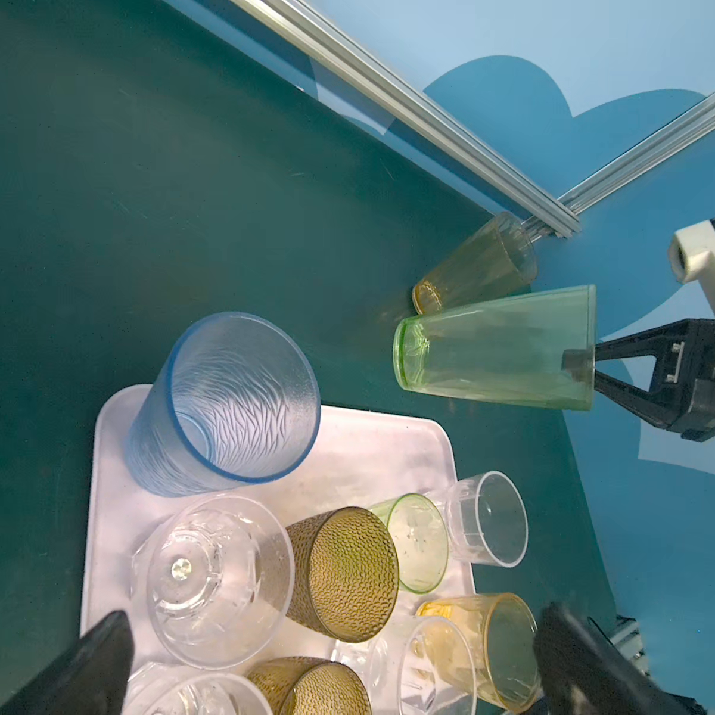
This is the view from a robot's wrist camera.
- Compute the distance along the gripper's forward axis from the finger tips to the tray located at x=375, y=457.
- 286 millimetres
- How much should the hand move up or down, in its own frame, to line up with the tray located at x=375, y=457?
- Down: 158 millimetres
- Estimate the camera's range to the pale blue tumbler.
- 254 millimetres
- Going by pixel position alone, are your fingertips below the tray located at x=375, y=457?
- Yes
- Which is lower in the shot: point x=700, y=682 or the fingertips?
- Point x=700, y=682
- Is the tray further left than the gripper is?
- No
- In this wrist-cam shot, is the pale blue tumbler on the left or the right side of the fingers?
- Left
